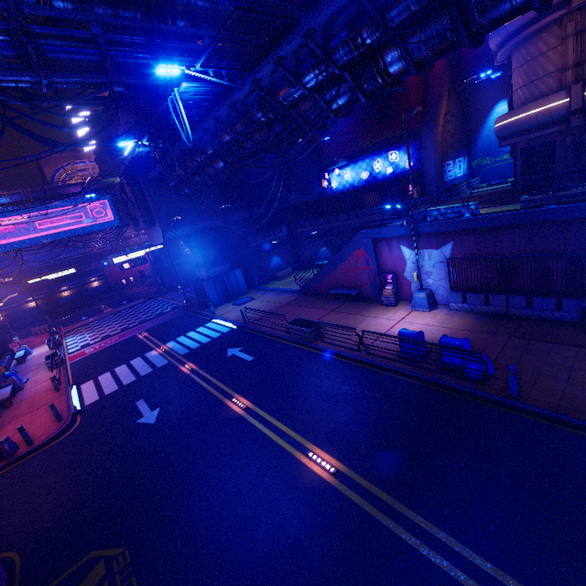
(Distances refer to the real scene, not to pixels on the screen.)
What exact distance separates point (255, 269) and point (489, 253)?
2139 centimetres

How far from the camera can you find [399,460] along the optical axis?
27.5ft

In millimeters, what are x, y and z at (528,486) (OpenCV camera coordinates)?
(5529, 4541, 6871)

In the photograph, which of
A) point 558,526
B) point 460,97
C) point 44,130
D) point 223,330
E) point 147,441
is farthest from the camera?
point 44,130

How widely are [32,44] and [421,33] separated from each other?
44.6ft

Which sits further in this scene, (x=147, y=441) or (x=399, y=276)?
(x=399, y=276)

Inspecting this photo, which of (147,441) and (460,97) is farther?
(460,97)

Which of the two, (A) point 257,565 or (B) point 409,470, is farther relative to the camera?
(B) point 409,470

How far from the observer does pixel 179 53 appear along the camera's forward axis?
582 inches

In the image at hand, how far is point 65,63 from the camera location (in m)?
11.4

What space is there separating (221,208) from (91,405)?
18.9 meters

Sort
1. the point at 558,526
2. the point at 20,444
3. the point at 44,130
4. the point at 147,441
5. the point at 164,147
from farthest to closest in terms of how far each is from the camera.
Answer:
the point at 44,130 > the point at 164,147 > the point at 20,444 > the point at 147,441 > the point at 558,526

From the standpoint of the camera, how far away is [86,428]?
47.0ft

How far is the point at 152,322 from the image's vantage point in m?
29.9

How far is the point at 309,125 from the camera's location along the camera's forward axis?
12.7m

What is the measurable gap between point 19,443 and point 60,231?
30635 millimetres

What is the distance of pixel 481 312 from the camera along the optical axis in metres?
14.4

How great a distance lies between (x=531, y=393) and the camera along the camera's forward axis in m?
9.12

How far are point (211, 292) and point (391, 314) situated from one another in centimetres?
1722

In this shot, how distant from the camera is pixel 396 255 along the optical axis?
17438 mm

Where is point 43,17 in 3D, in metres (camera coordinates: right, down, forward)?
(-9.79, -10.79, 11.49)

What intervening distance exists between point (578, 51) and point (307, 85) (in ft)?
42.7

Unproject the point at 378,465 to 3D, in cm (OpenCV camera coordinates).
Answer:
(245, 494, 838)
